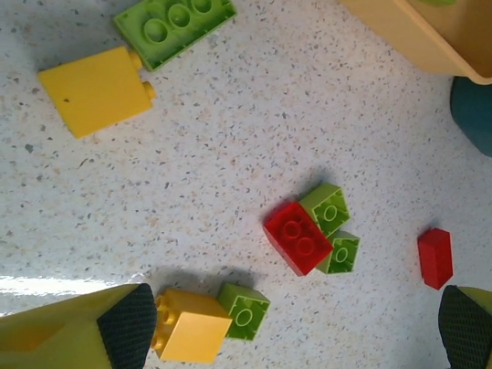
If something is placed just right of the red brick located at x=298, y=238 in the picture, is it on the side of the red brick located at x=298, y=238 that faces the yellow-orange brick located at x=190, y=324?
no
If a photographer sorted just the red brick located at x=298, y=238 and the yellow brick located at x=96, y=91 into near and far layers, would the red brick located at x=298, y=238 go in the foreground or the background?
the background
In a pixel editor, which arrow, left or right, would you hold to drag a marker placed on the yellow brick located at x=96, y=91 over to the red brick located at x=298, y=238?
right
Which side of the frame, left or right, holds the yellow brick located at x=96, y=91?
left
